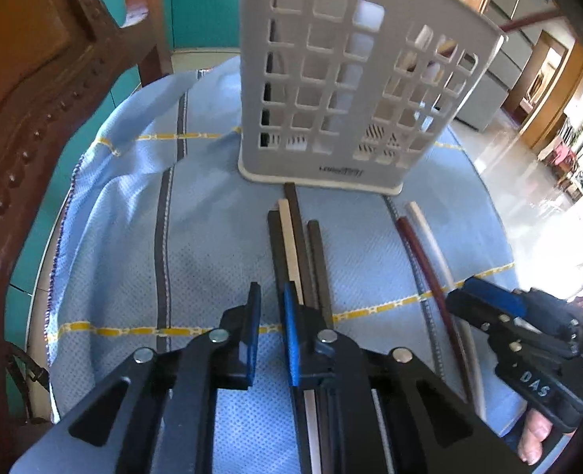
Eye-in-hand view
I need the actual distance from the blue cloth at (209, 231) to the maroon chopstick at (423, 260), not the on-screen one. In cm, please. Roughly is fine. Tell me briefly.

About 15 cm, straight-line.

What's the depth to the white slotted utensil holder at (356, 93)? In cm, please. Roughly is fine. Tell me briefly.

Looks like 10 cm.

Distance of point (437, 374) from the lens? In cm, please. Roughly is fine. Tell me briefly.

12 cm from the camera.

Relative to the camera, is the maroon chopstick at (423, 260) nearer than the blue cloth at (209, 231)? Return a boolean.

False

